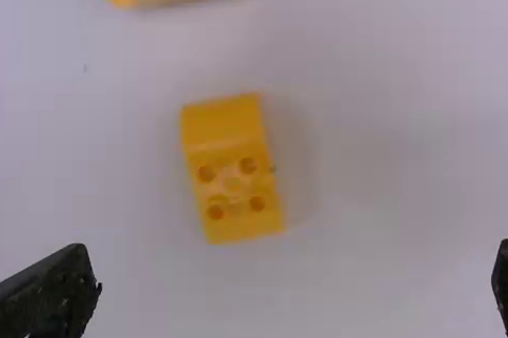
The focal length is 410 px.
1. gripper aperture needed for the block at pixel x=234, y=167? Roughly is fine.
0.03 m
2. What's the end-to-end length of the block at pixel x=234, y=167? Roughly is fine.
0.06 m
